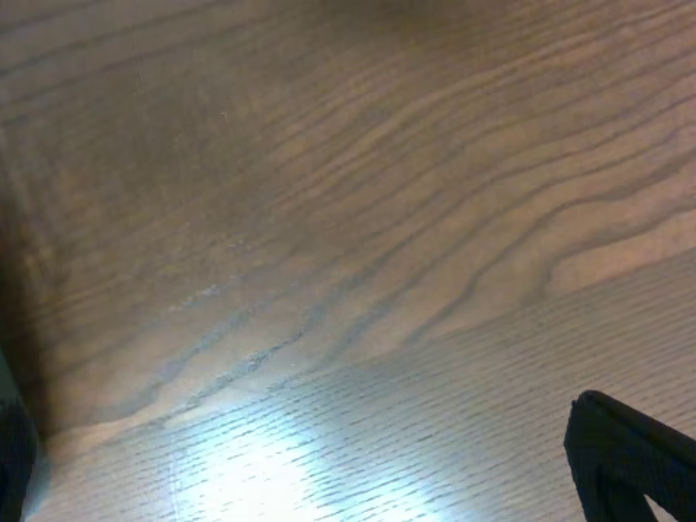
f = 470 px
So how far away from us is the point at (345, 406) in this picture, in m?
0.261
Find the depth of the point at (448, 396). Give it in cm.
26.1
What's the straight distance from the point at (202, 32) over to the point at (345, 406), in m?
0.216
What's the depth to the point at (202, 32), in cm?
24.3
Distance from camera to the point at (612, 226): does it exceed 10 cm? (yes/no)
yes
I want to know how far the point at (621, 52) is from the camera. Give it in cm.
24.6
